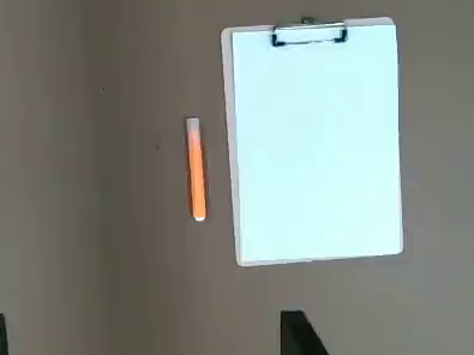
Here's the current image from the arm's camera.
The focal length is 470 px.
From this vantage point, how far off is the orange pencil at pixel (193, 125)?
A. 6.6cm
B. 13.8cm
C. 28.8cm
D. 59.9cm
D.
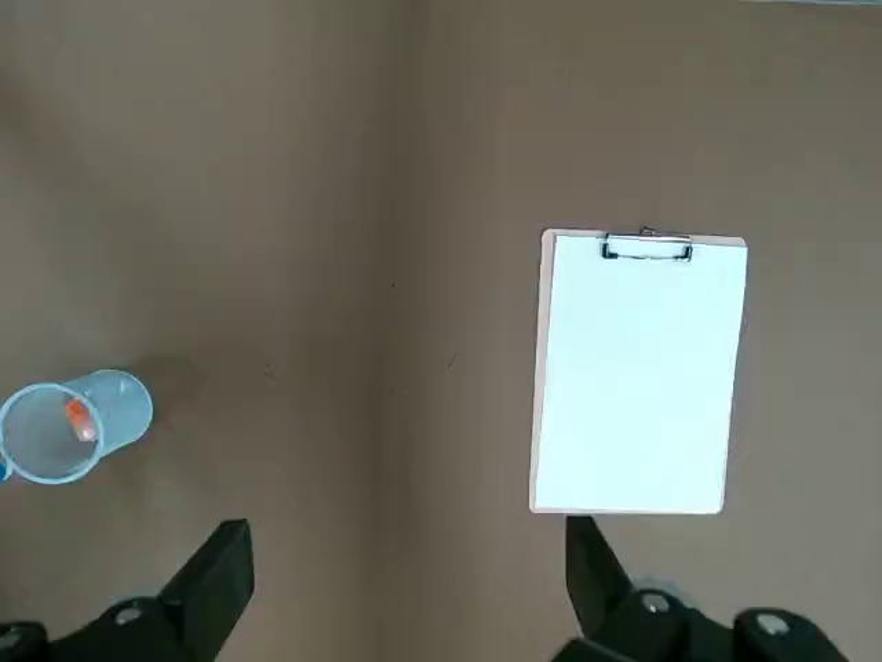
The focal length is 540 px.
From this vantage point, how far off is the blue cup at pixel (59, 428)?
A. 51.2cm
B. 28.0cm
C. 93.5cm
A.
